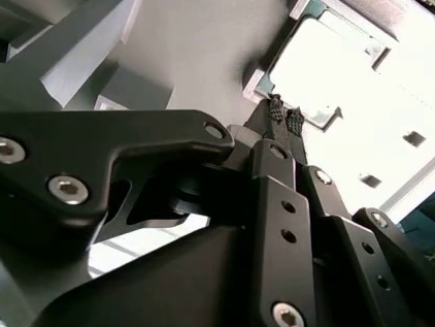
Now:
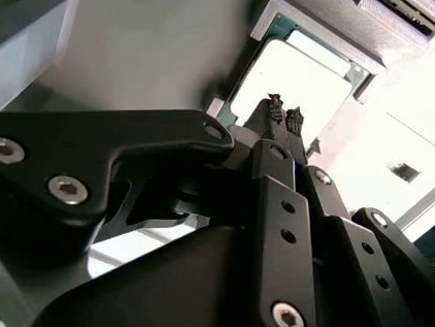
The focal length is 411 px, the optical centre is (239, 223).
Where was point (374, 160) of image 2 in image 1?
[388, 129]
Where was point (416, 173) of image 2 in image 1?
[423, 139]
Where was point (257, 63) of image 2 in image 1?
[293, 39]
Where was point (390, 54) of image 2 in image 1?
[403, 31]
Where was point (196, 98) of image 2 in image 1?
[238, 71]
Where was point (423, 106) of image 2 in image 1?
[430, 78]
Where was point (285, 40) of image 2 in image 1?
[317, 19]
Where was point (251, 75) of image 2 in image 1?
[286, 49]
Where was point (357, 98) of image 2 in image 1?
[375, 69]
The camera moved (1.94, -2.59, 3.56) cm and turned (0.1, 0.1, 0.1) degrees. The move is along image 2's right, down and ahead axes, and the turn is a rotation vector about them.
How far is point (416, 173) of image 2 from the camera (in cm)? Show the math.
Match in image 1: (423, 139)
Lens distortion: small
Corrected for the turn = (423, 139) rotated by (-0.1, -0.1, -0.1) degrees = (422, 139)
Parallax in y = 139 - 173 = -34 px
Pixels from centre = 139 - 223 = -84 px
Depth = (focal length · move down - pixels from centre · move ahead) / parallax = (411 · (-2.59) - (-84) · 3.56) / (-34) = (-1064.49 - (-299.04)) / (-34) = -765.45 / (-34) = 22.5 cm
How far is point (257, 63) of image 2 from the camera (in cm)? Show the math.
Match in image 1: (293, 39)
Lens distortion: small
Corrected for the turn = (293, 39) rotated by (-0.1, -0.1, -0.1) degrees = (292, 40)
Parallax in x = 292 - 257 = 35 px
Pixels from centre = 292 - 239 = 53 px
Depth = (focal length · move right - pixels from centre · move ahead) / parallax = (411 · 1.94 - 53 · 3.56) / 35 = (797.34 - 188.68) / 35 = 608.66 / 35 = 17.4 cm
